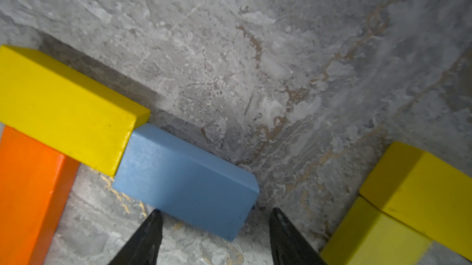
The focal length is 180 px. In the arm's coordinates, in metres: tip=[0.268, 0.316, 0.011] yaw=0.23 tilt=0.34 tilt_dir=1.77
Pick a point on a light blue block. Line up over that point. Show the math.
Light blue block: at (188, 182)
Where the gripper would land: (218, 220)
Offset right in the picture: about -0.013 m
Offset up in the picture: about 0.026 m
Picture right, in the arm's axes = (cos(yaw), sin(yaw)) = (cos(0.23), sin(0.23)) = (0.974, 0.228)
Picture up, in the arm's axes = (-sin(yaw), cos(yaw)) = (-0.228, 0.974)
Move = offset right * picture right + offset up * picture up = -0.013 * (0.974, 0.228) + 0.026 * (-0.228, 0.974) = (-0.019, 0.022) m
Goal = tip + move = (0.268, 0.316) + (-0.019, 0.022) = (0.249, 0.338) m
Distance to move = sqrt((-0.019)^2 + 0.022^2) = 0.029 m
Lined up already (within 0.02 m)? 0.029 >= 0.02, so no
